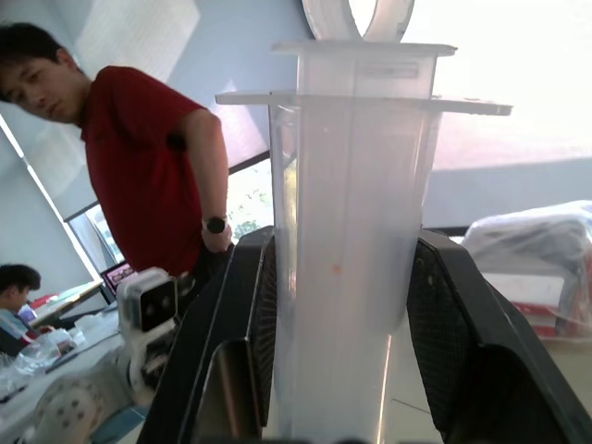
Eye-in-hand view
Say the depth of point (560, 160). Round it. Answer in a sentence.
=> The depth is 0.75 meters.
Of point (103, 391) and point (333, 289), which lies nearer to the camera? Answer in a sentence.
=> That would be point (333, 289).
Point (522, 143) — depth? Round it. Answer in a sentence.
=> It's 0.79 meters away.
i need the depth for point (552, 217)
Round it. Tell me briefly.
=> Roughly 0.55 meters.
Estimate depth: point (222, 297). Round it. Tell me briefly.
=> 0.07 meters.
Need depth of point (354, 53) from the camera. Round it. Tell me briefly.
=> Approximately 0.07 meters.
